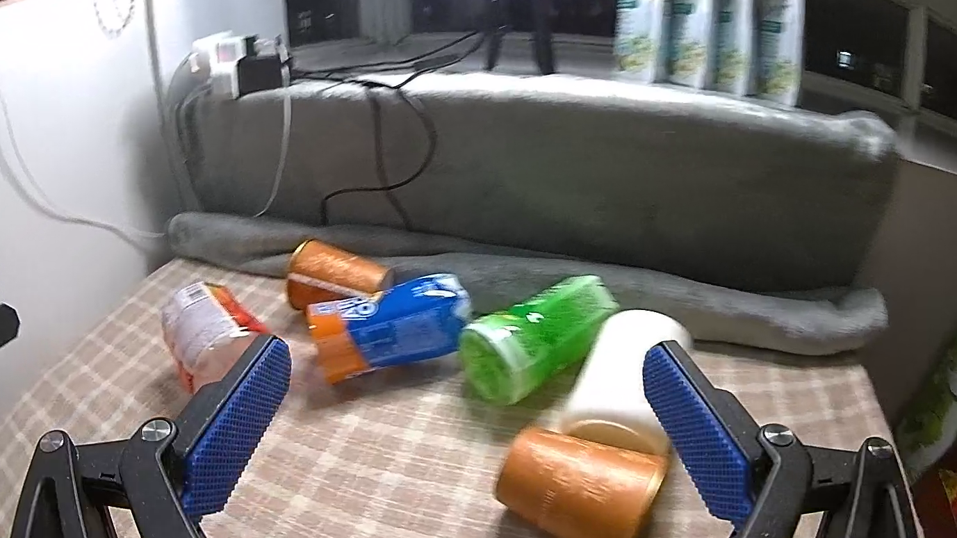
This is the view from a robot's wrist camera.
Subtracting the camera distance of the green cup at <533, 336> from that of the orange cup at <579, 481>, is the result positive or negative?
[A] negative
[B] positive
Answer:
A
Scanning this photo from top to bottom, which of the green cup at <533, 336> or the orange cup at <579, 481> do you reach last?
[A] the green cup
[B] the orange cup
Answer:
B
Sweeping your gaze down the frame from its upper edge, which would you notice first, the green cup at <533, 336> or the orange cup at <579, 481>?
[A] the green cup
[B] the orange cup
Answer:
A
